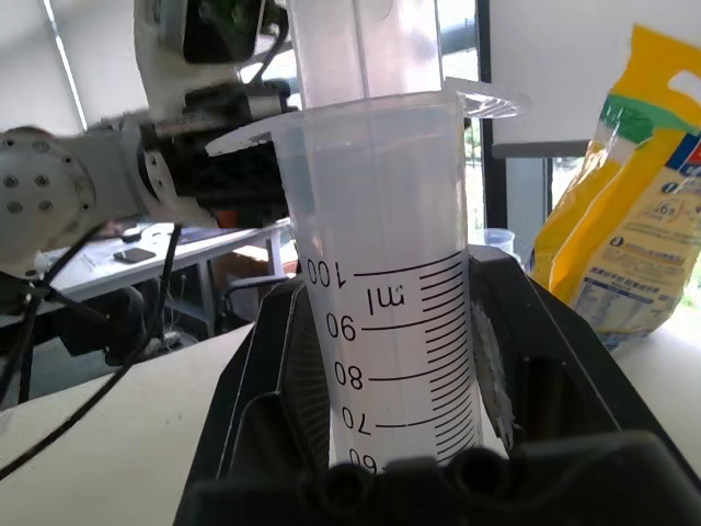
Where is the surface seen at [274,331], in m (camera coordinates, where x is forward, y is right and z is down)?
(0.075, -0.012, 0.012)

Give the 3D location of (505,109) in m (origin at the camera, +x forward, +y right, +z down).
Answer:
(0.084, 0.031, -0.030)

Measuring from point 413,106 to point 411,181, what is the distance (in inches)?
0.48

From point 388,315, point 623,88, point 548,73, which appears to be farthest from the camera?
point 548,73

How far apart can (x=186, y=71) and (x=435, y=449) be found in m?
0.19

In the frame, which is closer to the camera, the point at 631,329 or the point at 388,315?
the point at 388,315

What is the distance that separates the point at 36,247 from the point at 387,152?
234 mm

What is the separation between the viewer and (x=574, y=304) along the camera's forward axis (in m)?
0.38

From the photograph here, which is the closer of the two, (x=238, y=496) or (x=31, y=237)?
(x=238, y=496)

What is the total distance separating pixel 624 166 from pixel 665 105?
0.174 ft

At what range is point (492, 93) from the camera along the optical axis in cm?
7.9

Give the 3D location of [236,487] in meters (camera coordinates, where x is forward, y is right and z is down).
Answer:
(0.058, -0.015, 0.030)

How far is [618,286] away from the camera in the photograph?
1.191 feet

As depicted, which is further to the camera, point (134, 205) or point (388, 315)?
point (134, 205)

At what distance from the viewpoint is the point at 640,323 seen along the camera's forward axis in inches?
15.01

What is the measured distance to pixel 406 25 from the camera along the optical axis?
72 millimetres

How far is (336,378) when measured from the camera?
0.282 ft

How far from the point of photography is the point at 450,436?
88mm

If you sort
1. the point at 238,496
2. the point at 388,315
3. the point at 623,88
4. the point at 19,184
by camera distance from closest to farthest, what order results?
1. the point at 238,496
2. the point at 388,315
3. the point at 19,184
4. the point at 623,88

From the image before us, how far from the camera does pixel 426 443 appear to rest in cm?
8.7

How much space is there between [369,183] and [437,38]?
3.0cm

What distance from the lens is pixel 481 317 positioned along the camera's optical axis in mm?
79
